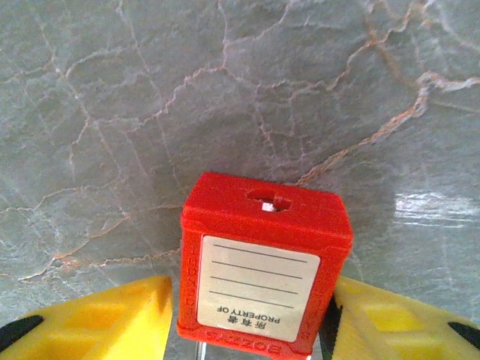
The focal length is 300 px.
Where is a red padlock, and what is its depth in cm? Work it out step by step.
Pixel: (267, 245)
Edge pixels: (182, 254), (335, 281)
Size in pixels = sqrt((335 - 182)^2 + (281 - 254)^2) = 155 px
Real size: about 3.6 cm
Depth = focal length * real size / size in pixels = 300 * 3.6 / 155 = 7.0 cm
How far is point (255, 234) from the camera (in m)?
0.06
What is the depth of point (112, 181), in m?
0.09
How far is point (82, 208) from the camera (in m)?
0.10
